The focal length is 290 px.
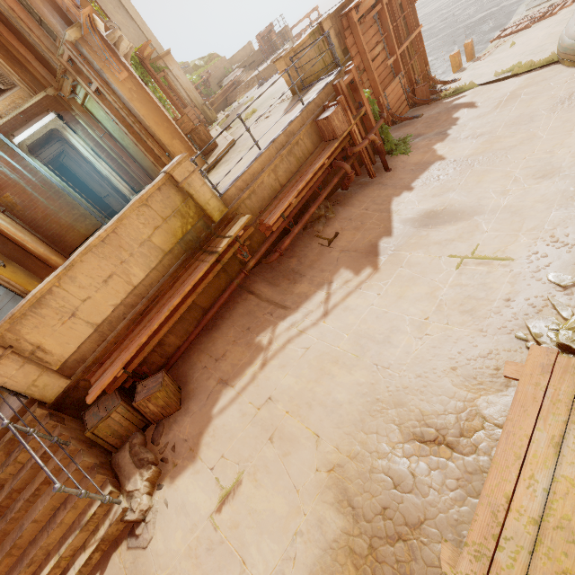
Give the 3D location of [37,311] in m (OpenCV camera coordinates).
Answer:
(-4.36, 0.42, 5.01)

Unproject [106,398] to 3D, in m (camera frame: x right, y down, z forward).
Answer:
(-3.44, 2.11, 5.46)

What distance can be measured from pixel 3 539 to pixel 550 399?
24.6 feet

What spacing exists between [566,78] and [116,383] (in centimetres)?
1476

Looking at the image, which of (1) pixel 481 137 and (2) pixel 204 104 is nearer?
(1) pixel 481 137

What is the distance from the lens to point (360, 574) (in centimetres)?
291

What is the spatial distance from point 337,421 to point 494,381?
2.11 m

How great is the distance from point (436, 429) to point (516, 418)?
0.86m

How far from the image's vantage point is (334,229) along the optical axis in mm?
7992

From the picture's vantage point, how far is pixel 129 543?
4.00m

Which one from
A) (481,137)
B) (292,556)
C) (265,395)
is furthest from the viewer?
(481,137)

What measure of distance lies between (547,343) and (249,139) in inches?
368

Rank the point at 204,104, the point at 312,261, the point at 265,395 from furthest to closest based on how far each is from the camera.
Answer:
the point at 204,104
the point at 312,261
the point at 265,395

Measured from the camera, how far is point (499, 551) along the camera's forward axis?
8.03ft

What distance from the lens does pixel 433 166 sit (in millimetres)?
8547

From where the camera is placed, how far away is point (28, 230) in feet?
32.8

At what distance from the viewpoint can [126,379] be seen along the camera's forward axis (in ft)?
19.4

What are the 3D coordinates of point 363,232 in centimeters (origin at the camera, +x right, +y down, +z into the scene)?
(199, -145, 754)

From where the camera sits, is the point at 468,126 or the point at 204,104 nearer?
the point at 468,126

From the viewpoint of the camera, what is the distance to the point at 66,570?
4.03 m

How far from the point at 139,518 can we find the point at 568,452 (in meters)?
5.20

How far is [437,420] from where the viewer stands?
3.57 metres

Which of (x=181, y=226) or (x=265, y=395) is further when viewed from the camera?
(x=181, y=226)
